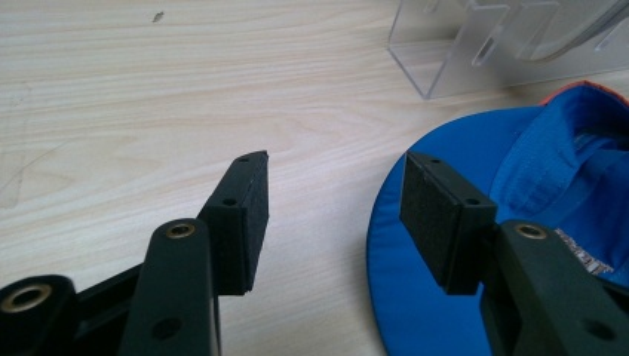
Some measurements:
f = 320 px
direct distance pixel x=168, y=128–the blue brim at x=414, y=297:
16.3 centimeters
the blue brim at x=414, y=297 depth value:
14.7 centimeters
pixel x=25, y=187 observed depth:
15.9 centimeters
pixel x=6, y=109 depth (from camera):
18.3 centimeters
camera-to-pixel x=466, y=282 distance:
8.2 centimeters
